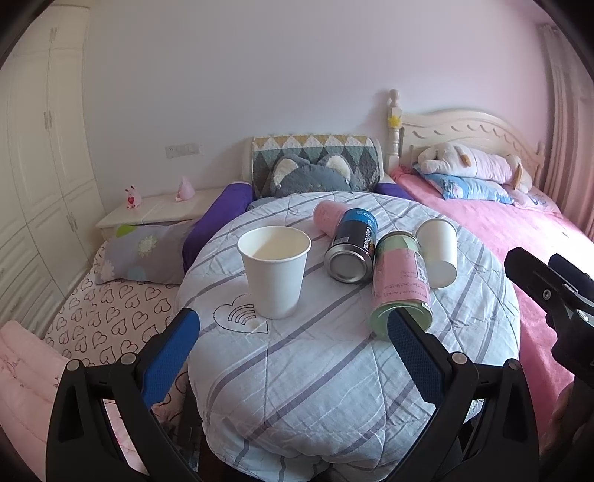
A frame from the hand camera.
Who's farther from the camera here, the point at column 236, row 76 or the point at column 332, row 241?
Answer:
the point at column 236, row 76
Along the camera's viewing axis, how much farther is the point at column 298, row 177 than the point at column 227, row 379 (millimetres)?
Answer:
around 840 millimeters
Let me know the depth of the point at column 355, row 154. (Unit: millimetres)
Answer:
around 1111 millimeters
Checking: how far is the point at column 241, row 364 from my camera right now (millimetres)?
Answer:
around 205 millimeters
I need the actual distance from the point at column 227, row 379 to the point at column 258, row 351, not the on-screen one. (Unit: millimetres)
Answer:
around 45 millimeters
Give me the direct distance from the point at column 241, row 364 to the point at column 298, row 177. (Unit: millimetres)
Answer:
around 939 millimeters
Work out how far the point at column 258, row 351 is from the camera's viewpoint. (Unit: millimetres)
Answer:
around 217 millimeters
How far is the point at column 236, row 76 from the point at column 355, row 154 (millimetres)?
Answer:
around 831 millimeters
